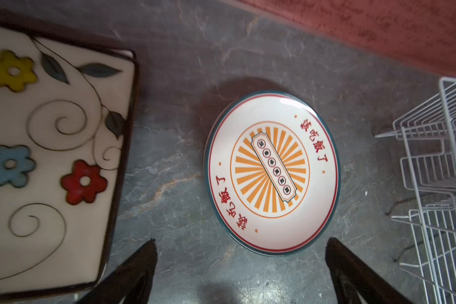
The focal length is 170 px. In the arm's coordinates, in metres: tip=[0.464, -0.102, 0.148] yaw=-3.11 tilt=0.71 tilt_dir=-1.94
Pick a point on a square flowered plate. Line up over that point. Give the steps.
Square flowered plate: at (68, 86)
Where the gripper would land: (205, 212)
Offset right in the picture ≈ -0.144 m
Offset up in the picture ≈ 0.127 m
Picture right, in the arm's axes = (cos(yaw), sin(yaw)) = (cos(-3.11), sin(-3.11)) = (-1.000, -0.032)
Picture up, in the arm's axes = (-sin(yaw), cos(yaw)) = (0.032, -1.000)
Move = offset right · picture right + offset up · picture up = -0.144 · (-1.000, -0.032) + 0.127 · (0.032, -1.000) = (0.148, -0.122) m
Target = tip + move = (0.464, -0.102) + (0.148, -0.122) = (0.612, -0.224) m
Distance to move = √(0.148² + (-0.122)²) = 0.192 m
Lined up to begin with (within 0.02 m)? 0.192 ≥ 0.02, so no
